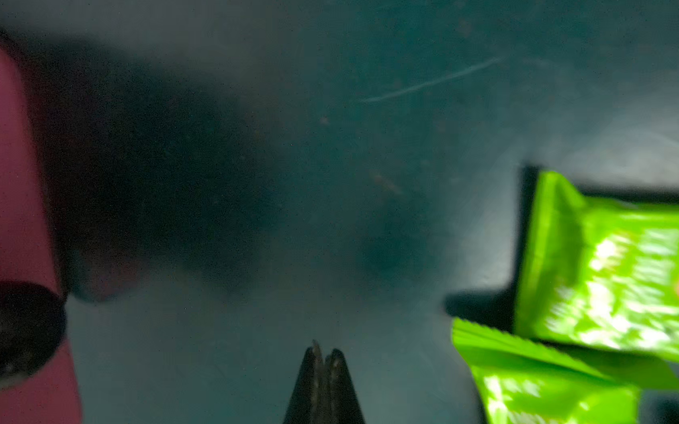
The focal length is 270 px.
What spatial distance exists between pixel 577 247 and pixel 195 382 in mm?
211

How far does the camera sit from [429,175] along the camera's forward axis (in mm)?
99

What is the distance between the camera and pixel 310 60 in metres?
0.10

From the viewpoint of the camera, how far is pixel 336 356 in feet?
0.29

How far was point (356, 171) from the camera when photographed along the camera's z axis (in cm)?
10.7

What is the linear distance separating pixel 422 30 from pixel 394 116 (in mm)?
26

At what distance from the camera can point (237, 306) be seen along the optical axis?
0.471 ft

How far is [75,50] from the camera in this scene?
0.13 m

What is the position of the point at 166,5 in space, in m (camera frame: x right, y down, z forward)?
(-0.076, -0.084, 0.114)

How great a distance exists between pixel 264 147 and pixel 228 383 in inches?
5.41

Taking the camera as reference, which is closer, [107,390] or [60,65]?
[60,65]

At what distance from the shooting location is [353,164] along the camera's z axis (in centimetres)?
10.6

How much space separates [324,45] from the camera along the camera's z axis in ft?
0.33

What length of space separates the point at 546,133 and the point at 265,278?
0.405 ft

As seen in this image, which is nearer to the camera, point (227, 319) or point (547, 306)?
point (547, 306)

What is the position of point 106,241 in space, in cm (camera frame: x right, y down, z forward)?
(-14.9, 1.7, 16.4)

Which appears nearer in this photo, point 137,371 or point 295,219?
point 295,219

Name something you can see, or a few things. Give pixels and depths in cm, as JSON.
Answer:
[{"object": "green cookies", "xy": [611, 272], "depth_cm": 8.7}]
